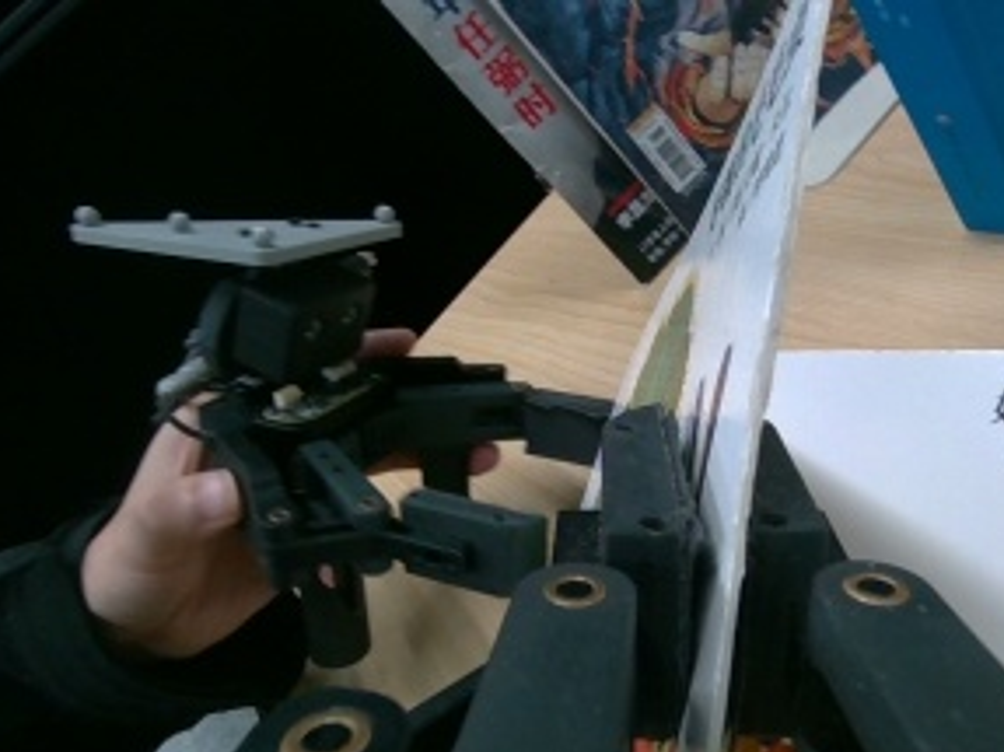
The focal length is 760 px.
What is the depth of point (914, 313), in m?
0.253
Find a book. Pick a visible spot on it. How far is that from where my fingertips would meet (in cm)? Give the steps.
Where the fingertips would meet: pixel (677, 463), depth ~ 11.2 cm
Book: pixel (508, 106), depth ~ 35.2 cm
Forward = object depth - fingertip depth = 35.2 - 11.2 = 24.0 cm
Right of the fingertips ~ -5.9 cm
Down from the fingertips ~ -15.2 cm
Straight-line distance = sqrt(forward**2 + right**2 + down**2) = sqrt(24.0**2 + (-5.9)**2 + (-15.2)**2) = 29.0 cm
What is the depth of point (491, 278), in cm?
55.0
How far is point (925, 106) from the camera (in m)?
0.228
